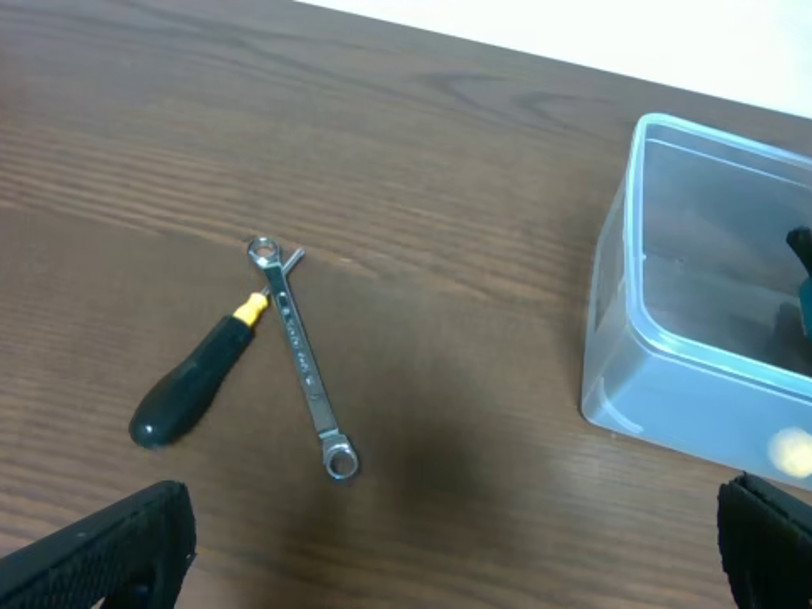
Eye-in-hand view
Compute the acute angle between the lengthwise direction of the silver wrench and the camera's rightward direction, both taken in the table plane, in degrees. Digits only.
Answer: 67
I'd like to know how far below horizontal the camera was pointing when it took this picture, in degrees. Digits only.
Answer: 51
